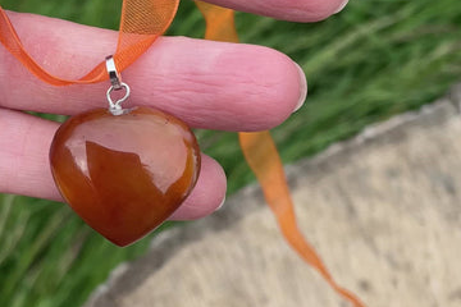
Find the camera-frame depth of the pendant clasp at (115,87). Roughly 22.3 cm.
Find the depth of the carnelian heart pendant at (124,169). Roughly 20.6 cm.
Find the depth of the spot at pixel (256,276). Roughly 23.7 cm.
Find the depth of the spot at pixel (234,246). Roughly 23.9 cm.
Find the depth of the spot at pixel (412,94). Roughly 27.9 cm.
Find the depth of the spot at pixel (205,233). Roughly 23.9 cm.
